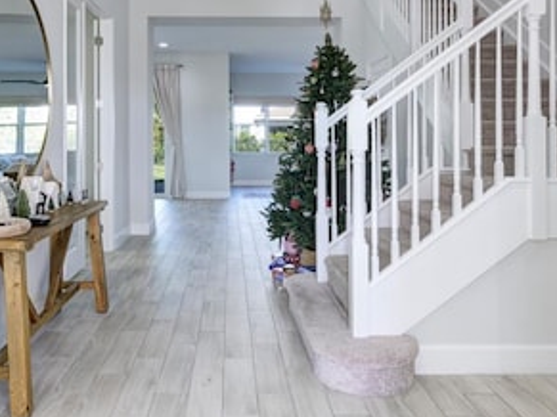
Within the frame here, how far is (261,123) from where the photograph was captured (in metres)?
15.8

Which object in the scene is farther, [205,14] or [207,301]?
[205,14]

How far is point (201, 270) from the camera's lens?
5526 millimetres

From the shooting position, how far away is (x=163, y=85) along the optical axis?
488 inches

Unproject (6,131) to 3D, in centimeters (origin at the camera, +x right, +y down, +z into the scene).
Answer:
(-140, -40, 319)

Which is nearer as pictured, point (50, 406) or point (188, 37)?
point (50, 406)

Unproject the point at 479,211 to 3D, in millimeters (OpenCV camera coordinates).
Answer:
(918, 7, 3078)

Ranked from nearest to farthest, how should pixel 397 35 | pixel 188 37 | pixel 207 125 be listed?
pixel 397 35 < pixel 188 37 < pixel 207 125

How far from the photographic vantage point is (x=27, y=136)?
3.45 metres

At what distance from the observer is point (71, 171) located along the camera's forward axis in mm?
4730

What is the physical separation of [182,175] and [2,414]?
1028cm

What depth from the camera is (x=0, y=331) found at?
10.5 ft

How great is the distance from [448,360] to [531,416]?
1.67 feet

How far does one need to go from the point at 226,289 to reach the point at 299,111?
1.47 meters

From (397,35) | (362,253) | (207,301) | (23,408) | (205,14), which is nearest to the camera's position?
(23,408)

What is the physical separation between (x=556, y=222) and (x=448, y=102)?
5.64 feet

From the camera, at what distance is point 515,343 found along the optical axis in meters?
3.23

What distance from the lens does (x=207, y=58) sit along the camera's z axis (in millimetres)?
12651

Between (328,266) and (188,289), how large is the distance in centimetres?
120

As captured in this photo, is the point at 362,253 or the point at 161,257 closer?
the point at 362,253

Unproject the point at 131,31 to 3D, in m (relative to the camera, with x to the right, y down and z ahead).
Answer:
(-1.62, -1.94, 6.87)

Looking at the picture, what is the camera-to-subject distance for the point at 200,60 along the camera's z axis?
12.7 m

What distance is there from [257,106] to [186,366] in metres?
13.0
